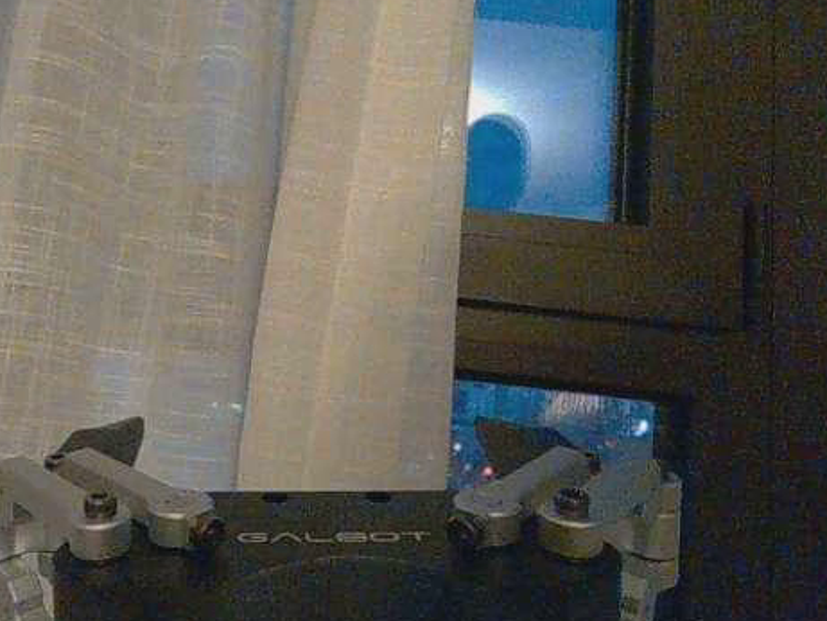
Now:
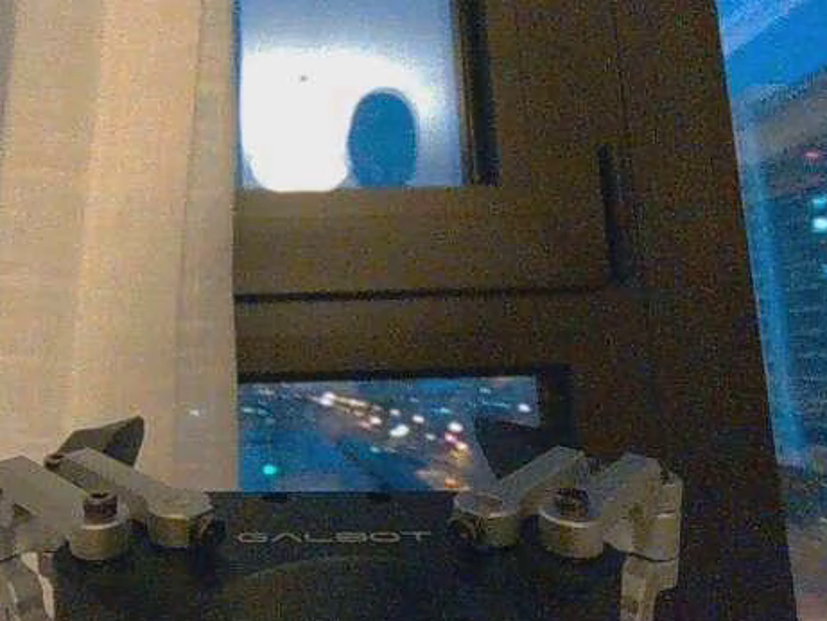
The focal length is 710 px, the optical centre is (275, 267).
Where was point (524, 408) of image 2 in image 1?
[645, 425]
